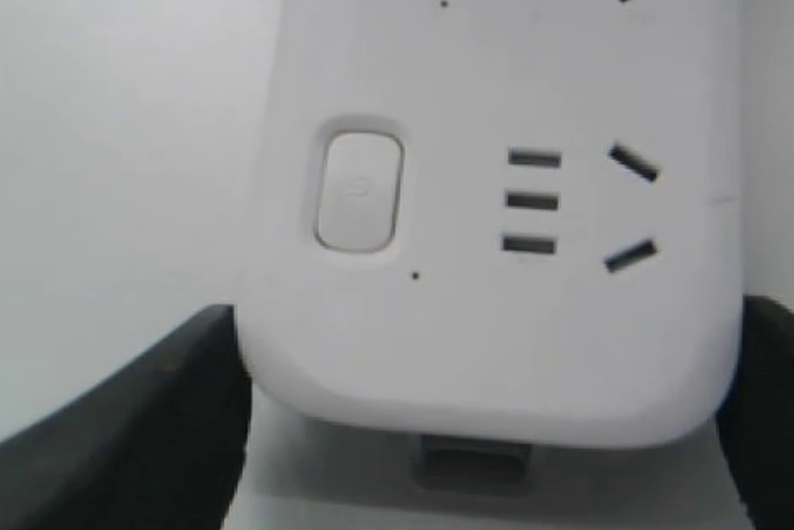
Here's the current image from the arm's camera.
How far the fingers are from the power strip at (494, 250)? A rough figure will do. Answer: 1 in
